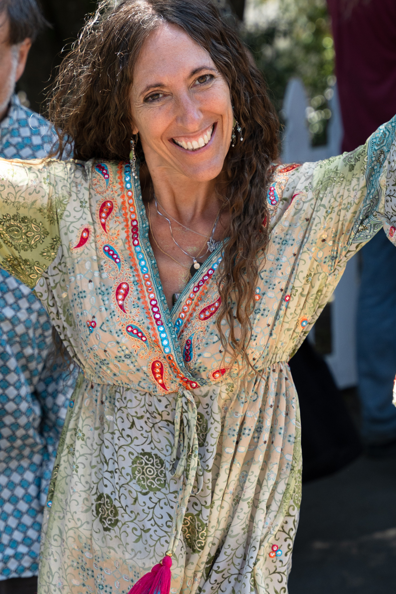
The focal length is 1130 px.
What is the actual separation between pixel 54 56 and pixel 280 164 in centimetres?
452

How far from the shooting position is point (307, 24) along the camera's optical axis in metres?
9.86

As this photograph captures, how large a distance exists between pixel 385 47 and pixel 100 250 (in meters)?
2.88

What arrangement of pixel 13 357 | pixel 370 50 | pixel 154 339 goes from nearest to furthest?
pixel 154 339, pixel 13 357, pixel 370 50

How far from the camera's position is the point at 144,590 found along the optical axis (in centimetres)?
224

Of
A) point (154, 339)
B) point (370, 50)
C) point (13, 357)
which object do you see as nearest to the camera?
point (154, 339)

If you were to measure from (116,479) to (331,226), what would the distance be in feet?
2.17

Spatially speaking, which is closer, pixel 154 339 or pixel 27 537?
pixel 154 339

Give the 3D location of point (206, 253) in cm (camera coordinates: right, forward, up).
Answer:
(2, 225, 9)

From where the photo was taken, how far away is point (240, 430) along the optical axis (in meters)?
2.26

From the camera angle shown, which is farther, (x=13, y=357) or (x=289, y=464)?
(x=13, y=357)

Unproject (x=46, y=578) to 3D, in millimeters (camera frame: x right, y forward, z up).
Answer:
(-319, 2392, -591)

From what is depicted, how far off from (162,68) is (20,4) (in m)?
0.87

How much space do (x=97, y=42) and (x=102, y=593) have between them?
112 cm

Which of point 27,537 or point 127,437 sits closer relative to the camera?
point 127,437

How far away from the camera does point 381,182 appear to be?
208cm

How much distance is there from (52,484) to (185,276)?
0.55 metres

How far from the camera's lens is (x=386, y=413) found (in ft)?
17.9

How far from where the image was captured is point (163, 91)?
2.17 meters

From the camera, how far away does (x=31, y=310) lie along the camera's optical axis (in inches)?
109

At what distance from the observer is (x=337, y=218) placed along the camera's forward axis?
2.18 meters

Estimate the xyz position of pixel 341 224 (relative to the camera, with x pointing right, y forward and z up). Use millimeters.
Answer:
(277, 2187, 140)

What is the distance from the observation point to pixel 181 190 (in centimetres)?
230
